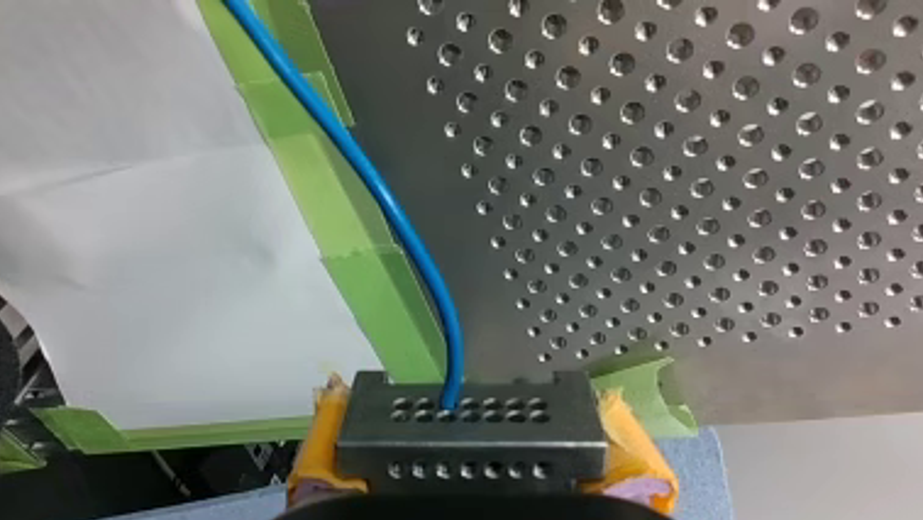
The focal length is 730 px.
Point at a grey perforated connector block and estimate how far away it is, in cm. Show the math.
Position in the image: (516, 445)
Edges: (343, 432), (601, 432)
Size in pixels = 601 - 343 = 258 px
True size ≈ 3.8 cm
Distance from the camera = focal length * true size / size in pixels = 730 * 3.8 / 258 = 10.8 cm
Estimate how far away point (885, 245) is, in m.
0.304
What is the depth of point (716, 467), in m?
0.442
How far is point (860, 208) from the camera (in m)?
0.295
